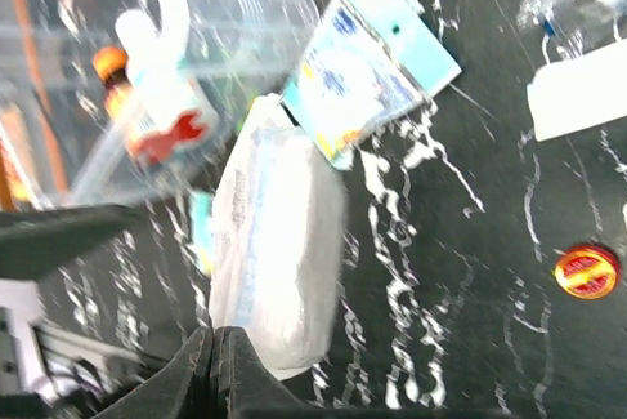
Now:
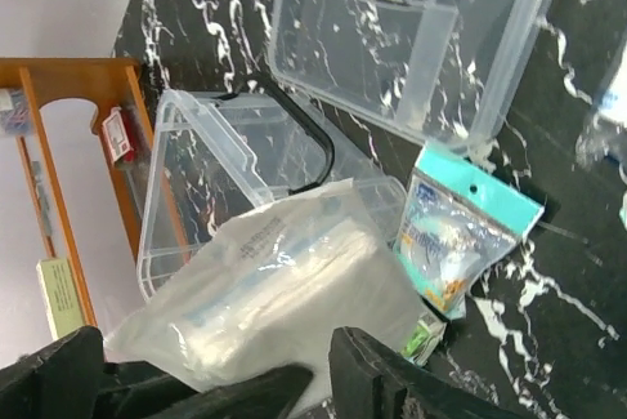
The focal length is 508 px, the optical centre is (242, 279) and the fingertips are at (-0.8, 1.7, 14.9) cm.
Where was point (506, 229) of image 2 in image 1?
[415, 83]
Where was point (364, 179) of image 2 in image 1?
out of view
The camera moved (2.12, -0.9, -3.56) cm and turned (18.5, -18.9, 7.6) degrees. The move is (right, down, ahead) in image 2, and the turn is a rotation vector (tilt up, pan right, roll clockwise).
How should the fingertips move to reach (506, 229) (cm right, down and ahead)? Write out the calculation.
Match in image 1: (415, 83)
Lens distortion: small
Without the rotation = (415, 83) rotated by (-18.5, 18.9, -7.6) degrees = (588, 205)
Parallax in x = 588 - 506 = 82 px
Pixels from centre = 588 - 242 = 346 px
Depth = (focal length * move right - pixels from centre * move ahead) / parallax = (508 * 2.12 - 346 * (-3.56)) / 82 = (1076.96 - (-1231.76)) / 82 = 2308.72 / 82 = 28.2 cm
Right of the camera = (x - centre x) * depth / focal length = (506 - 242) * 28.2 / 508 = 14.7 cm
Down from the camera = (y - centre y) * depth / focal length = (229 - 279) * 28.2 / 508 = -2.8 cm
Offset = (right, down, depth) - fingertips = (14.7, -2.8, 28.2) - (-0.8, 1.7, 14.9) = (15.5, -4.5, 13.3) cm
Would the fingertips close on that exact spot? no
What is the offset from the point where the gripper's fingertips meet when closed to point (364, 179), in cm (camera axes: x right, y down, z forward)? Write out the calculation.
Match in image 1: out of view, so can't triangulate
Depth ~ 35.1 cm
Right of the camera = (x - centre x) * depth / focal length = (364 - 242) * 35.1 / 508 = 8.4 cm
Down from the camera = (y - centre y) * depth / focal length = (179 - 279) * 35.1 / 508 = -6.9 cm
Offset = (right, down, depth) - fingertips = (8.4, -6.9, 35.1) - (-0.8, 1.7, 14.9) = (9.2, -8.6, 20.2) cm
Would the fingertips close on that exact spot? no
